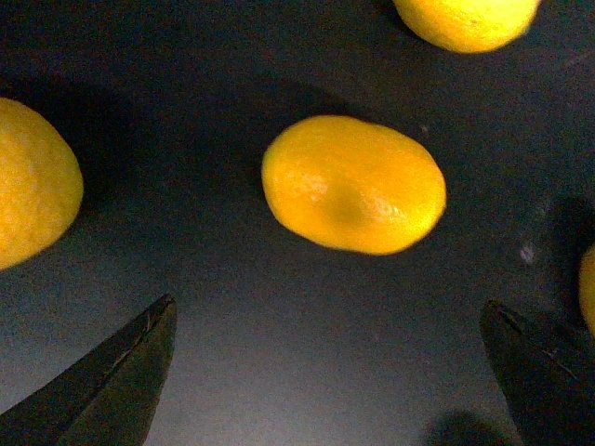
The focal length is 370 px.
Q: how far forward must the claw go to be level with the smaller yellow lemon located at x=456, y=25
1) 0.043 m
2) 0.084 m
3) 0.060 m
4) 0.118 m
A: 4)
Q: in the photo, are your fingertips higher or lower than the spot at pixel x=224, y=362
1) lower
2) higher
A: 2)
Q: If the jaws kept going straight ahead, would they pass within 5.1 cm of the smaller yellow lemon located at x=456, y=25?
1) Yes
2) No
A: 2)
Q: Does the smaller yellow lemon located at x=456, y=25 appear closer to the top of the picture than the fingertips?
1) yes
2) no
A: 1)
